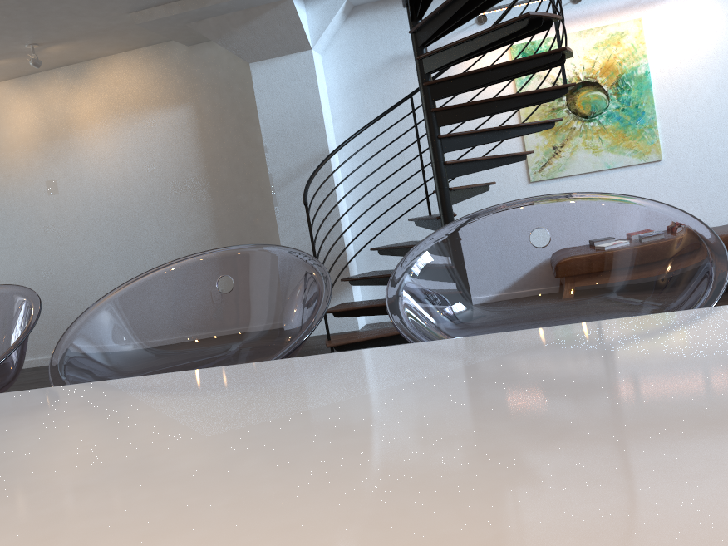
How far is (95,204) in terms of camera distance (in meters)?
7.44

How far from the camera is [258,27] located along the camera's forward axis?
20.7ft

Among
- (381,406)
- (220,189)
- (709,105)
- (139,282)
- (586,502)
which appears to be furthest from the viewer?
(220,189)

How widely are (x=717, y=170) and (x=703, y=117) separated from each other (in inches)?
18.0

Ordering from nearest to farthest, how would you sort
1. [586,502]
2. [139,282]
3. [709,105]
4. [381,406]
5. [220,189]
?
[586,502] < [381,406] < [139,282] < [709,105] < [220,189]

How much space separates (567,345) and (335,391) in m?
0.26

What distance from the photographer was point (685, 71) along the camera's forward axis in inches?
242

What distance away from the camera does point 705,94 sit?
20.1 ft

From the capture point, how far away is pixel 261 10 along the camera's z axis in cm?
618

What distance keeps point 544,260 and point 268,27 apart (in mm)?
5486

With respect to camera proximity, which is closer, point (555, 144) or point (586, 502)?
point (586, 502)

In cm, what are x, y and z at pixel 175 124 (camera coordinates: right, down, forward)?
(-184, -146, 716)

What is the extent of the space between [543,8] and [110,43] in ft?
12.9

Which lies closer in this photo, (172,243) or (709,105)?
(709,105)

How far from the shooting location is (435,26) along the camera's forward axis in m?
4.77

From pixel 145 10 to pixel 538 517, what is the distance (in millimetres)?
6354

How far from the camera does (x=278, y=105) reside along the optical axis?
661 centimetres

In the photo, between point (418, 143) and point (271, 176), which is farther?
point (271, 176)

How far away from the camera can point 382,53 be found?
21.8 ft

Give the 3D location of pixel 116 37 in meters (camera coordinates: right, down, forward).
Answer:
(-2.26, -2.15, 6.67)

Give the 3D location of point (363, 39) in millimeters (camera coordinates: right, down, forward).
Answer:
(-5, -2128, 6677)

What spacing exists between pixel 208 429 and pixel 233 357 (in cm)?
79

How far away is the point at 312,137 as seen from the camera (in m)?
6.58
